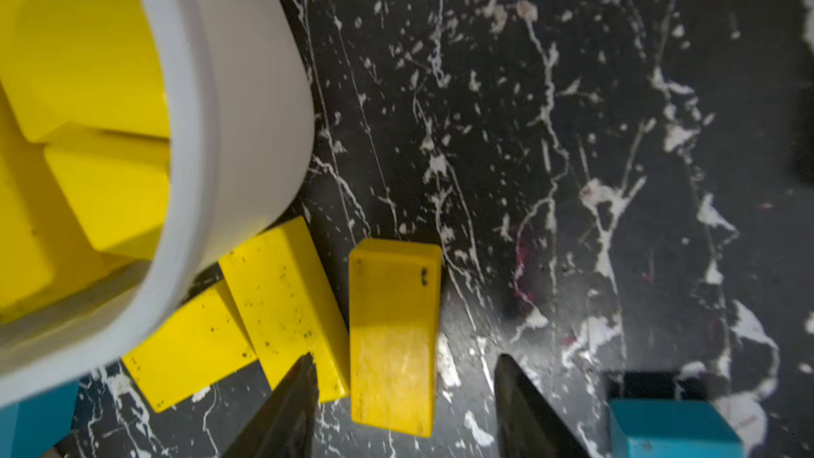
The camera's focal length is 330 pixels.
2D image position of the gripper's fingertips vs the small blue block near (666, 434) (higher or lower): Higher.
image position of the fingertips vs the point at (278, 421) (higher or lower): Higher.
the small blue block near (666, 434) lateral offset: 8cm to the right.
